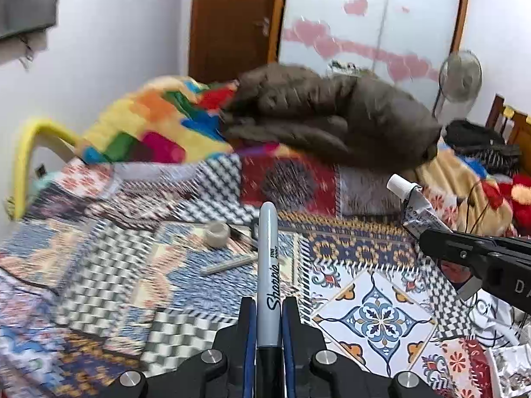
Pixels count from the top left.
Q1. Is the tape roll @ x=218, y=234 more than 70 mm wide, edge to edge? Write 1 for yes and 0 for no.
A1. 0

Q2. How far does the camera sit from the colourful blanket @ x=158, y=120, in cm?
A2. 63.5 cm

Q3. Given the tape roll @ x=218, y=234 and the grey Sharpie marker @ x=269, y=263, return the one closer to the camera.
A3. the grey Sharpie marker

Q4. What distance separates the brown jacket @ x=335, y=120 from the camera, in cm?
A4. 50.5 cm

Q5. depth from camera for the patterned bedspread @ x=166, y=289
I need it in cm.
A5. 34.2 cm

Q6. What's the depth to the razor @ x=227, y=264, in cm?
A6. 38.0 cm

